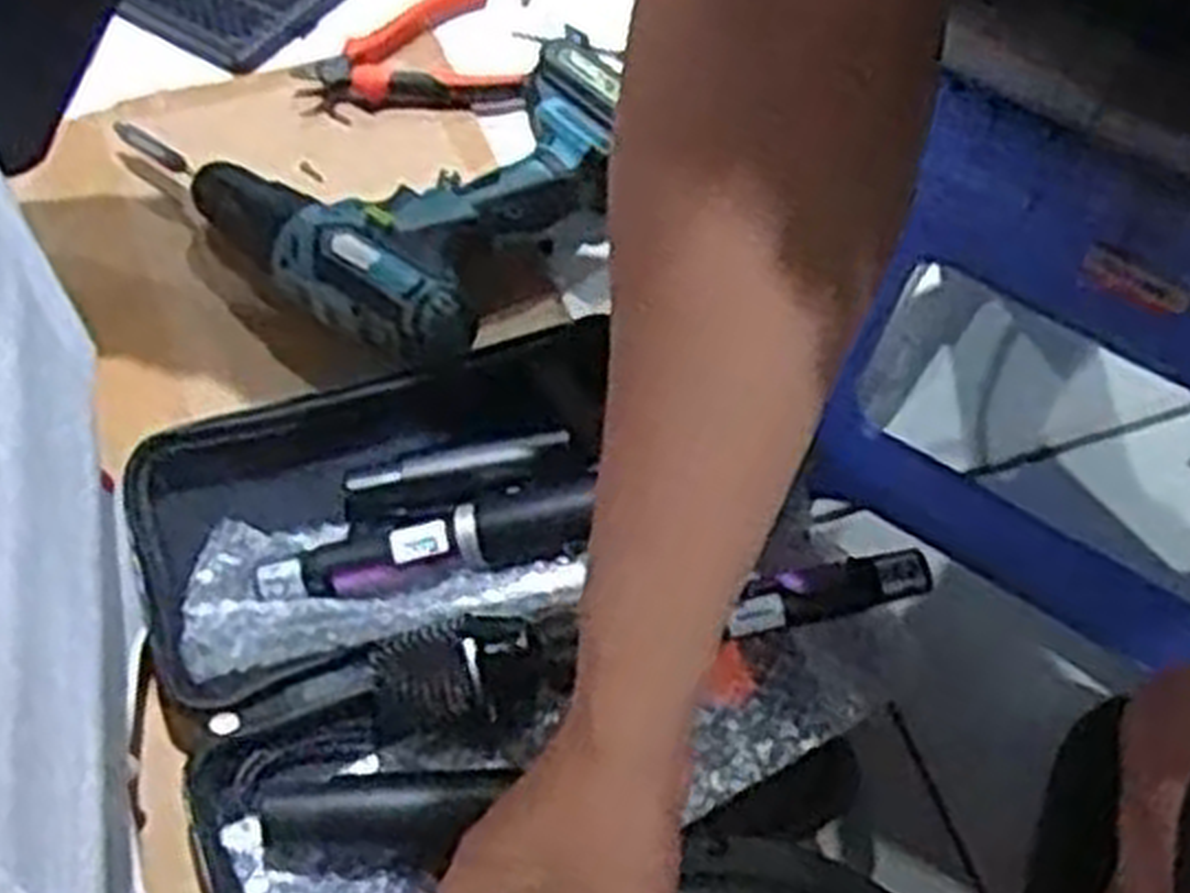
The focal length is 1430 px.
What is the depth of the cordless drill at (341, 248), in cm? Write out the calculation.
Opposite edges: (153, 161), (618, 61)
Actual size ≈ 27.7 cm
Size in the image = √((618 - 153)² + (161 - 61)²) = 476 px
Depth = focal length × actual size / size in the image = 1430 × 27.7 / 476 = 83.2 cm
